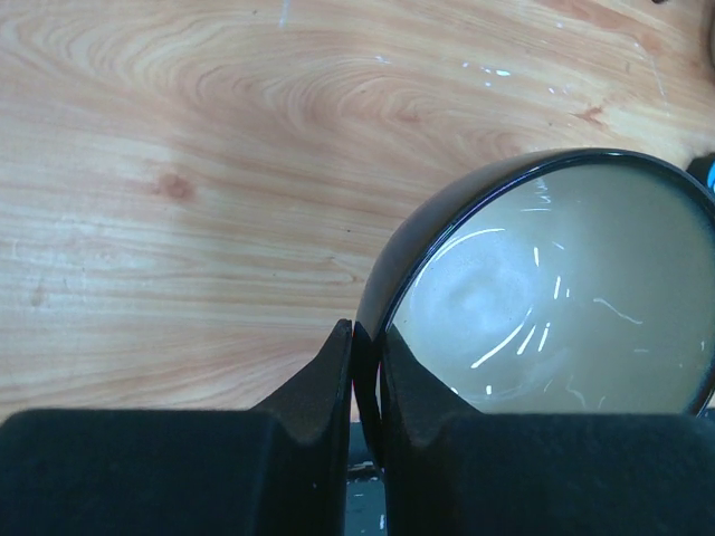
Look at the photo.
Question: What's the z-distance of the spot at 322,393 from the camera? Roughly is fine. Write numbers in words.
Answer: nine centimetres

Question: Out of the spot at 474,91 and the spot at 712,65, which is closer in?
Answer: the spot at 474,91

Question: For this image, determine the depth of the spot at 87,169. Roughly is fine. Write numbers in words.
Answer: twenty-one centimetres

Question: depth of the spot at 677,64
Roughly is fine. Write numbers in words.
Answer: thirty-four centimetres

Question: What distance separates the spot at 181,398 from the camera? Roughly is fine. Write numbers in words.
Answer: twenty-three centimetres

Question: So how far is the spot at 474,91 from the spot at 322,393? Roughly is fine. Write numbers in words.
Answer: twenty-four centimetres

Question: Along the viewing direction, how far away is the spot at 79,306? Roughly is fine. Write numbers in words.
Answer: twenty-one centimetres

